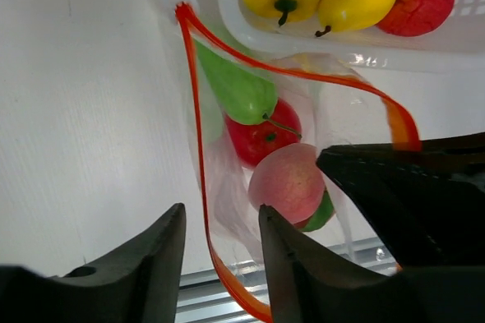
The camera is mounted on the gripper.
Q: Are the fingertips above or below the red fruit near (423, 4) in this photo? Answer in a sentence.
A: In the photo, the fingertips are below the red fruit near (423, 4).
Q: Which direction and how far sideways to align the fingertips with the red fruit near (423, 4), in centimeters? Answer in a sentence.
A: The lateral offset of the red fruit near (423, 4) from the gripper fingertips is 17.2 centimeters right.
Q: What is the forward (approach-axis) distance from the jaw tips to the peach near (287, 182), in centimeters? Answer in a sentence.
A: The remaining forward travel before the fingers are even with the peach near (287, 182) is 6.8 centimeters.
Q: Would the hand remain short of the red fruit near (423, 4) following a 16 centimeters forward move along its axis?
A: yes
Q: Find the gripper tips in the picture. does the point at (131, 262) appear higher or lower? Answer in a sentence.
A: The point at (131, 262) is lower in the picture.
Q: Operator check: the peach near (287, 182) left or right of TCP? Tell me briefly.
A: The peach near (287, 182) is positioned to the gripper's right.
